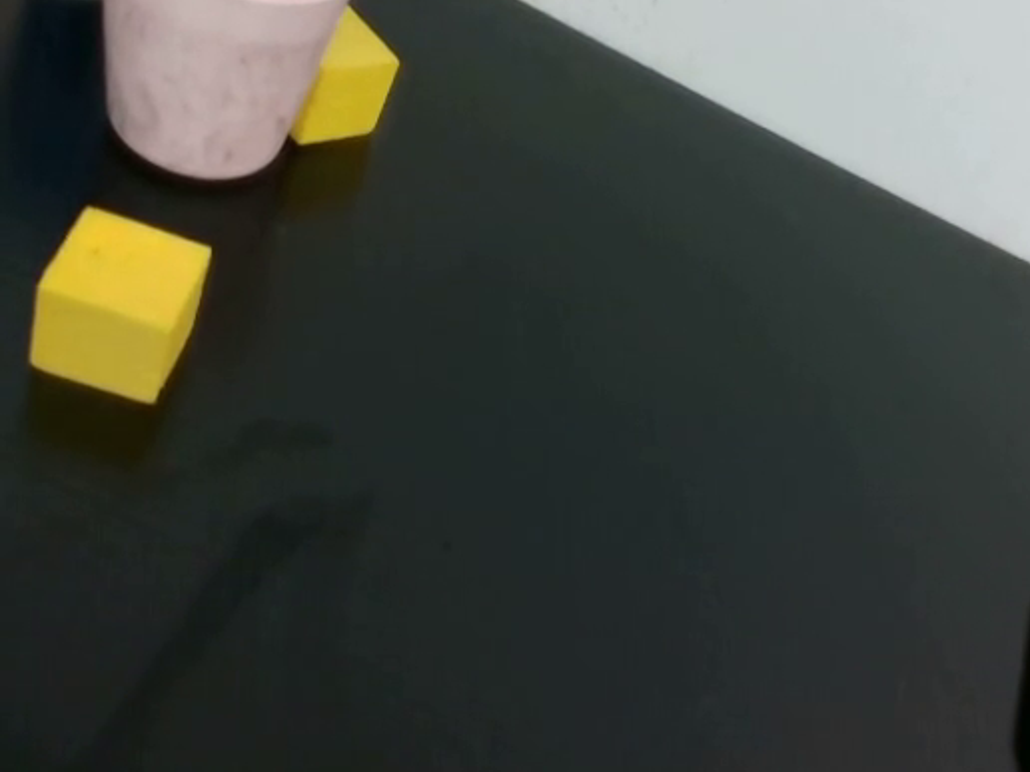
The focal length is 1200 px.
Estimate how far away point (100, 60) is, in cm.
47.0
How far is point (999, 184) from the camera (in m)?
0.651
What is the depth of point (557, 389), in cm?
45.4
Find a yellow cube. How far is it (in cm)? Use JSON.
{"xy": [116, 294], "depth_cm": 34.8}
